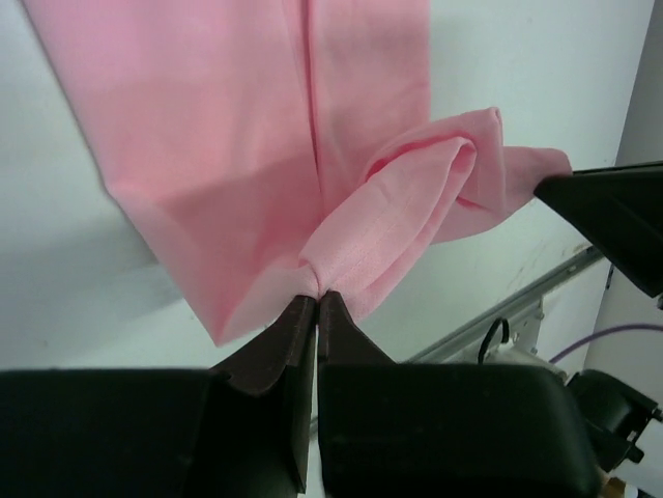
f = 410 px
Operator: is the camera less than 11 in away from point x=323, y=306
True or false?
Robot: true
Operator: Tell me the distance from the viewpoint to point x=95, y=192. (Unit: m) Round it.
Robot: 0.20 m
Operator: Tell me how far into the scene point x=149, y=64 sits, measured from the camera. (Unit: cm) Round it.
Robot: 19 cm
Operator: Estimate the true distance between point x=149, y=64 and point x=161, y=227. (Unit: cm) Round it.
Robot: 8 cm
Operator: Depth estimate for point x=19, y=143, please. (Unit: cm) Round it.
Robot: 17 cm
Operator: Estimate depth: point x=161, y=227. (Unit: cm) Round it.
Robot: 22 cm
